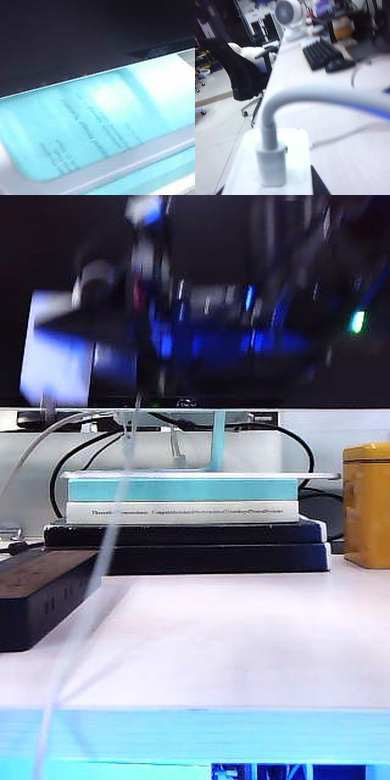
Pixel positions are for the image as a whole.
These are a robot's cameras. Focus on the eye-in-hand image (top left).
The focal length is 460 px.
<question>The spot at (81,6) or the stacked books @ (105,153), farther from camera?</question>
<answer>The stacked books @ (105,153) is further.</answer>
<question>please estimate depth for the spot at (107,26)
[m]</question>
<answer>0.342 meters or so.</answer>
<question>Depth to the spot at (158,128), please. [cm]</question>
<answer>Around 44.9 centimeters.</answer>
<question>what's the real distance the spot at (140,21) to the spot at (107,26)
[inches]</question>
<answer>The distance is about 1.2 inches.</answer>
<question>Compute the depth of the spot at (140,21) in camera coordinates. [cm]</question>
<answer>Somewhere near 35.9 centimeters.</answer>
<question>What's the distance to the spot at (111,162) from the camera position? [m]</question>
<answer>Looks like 0.403 meters.</answer>
